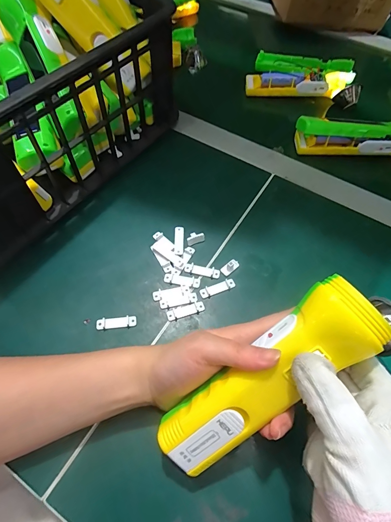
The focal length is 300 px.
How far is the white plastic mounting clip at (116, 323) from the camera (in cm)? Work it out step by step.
Edges: (95, 324), (136, 321)
Physical span: about 3.9 cm
Apparent span = sqrt((136 - 95)^2 + (324 - 321)^2) = 41 px
Distance = focal length * physical span / apparent span = 300 * 3.9 / 41 = 28.5 cm
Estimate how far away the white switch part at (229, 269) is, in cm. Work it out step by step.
Edges: (222, 274), (237, 261)
Physical span: about 2.1 cm
Apparent span = sqrt((237 - 222)^2 + (274 - 261)^2) = 20 px
Distance = focal length * physical span / apparent span = 300 * 2.1 / 20 = 31.5 cm
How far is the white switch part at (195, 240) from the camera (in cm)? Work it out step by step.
Edges: (186, 241), (204, 235)
Physical span: about 2.1 cm
Apparent span = sqrt((204 - 186)^2 + (241 - 235)^2) = 19 px
Distance = focal length * physical span / apparent span = 300 * 2.1 / 19 = 33.2 cm
